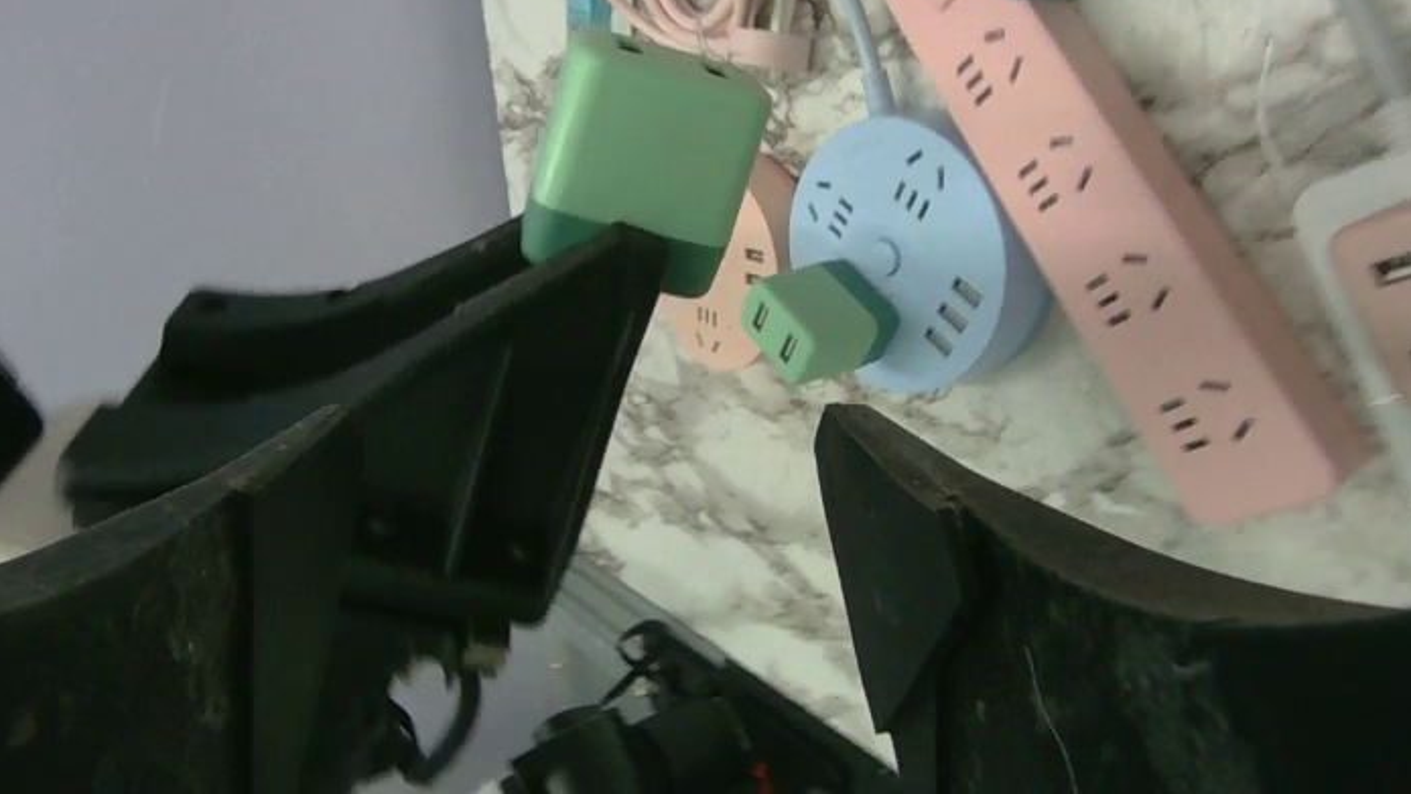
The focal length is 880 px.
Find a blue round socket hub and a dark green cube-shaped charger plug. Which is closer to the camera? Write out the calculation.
Blue round socket hub: pixel (898, 214), depth ≈ 33.1 cm
Dark green cube-shaped charger plug: pixel (660, 112), depth ≈ 16.6 cm
Compare the depths: 16.6 < 33.1
Answer: dark green cube-shaped charger plug
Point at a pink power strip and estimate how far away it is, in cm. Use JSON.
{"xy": [1239, 417], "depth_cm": 24.3}
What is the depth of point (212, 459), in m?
0.16
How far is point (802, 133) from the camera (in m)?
0.41
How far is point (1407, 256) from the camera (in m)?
0.17
